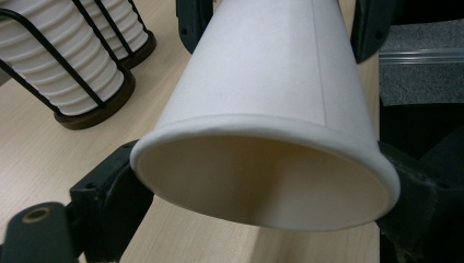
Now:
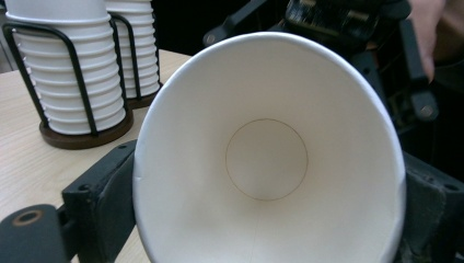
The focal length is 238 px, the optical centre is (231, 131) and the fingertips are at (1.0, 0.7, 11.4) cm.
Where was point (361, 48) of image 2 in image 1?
out of view
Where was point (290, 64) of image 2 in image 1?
out of view
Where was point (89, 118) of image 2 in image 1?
[88, 92]
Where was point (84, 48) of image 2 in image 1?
[42, 19]
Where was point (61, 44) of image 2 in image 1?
[16, 23]
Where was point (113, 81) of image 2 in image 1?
[92, 46]
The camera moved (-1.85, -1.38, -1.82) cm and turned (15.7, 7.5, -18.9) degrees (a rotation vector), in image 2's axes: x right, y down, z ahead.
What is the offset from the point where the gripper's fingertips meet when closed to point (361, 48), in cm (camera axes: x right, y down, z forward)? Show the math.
In image 1: out of view, so can't triangulate
Depth ~ 13.0 cm
Right of the camera = (x - centre x) * depth / focal length = (361 - 231) * 13.0 / 238 = 7.1 cm
Down from the camera = (y - centre y) * depth / focal length = (48 - 131) * 13.0 / 238 = -4.5 cm
Offset = (right, down, depth) - fingertips = (7.1, -4.5, 13.0) - (1.0, 0.7, 11.4) = (6.1, -5.2, 1.6) cm
Between the fingers? no
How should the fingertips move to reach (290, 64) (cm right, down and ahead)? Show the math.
In image 1: out of view, so can't triangulate
Depth ~ 7.9 cm
Right of the camera = (x - centre x) * depth / focal length = (290 - 231) * 7.9 / 238 = 2.0 cm
Down from the camera = (y - centre y) * depth / focal length = (64 - 131) * 7.9 / 238 = -2.2 cm
Offset = (right, down, depth) - fingertips = (2.0, -2.2, 7.9) - (1.0, 0.7, 11.4) = (1.0, -2.9, -3.5) cm
Between the fingers? no
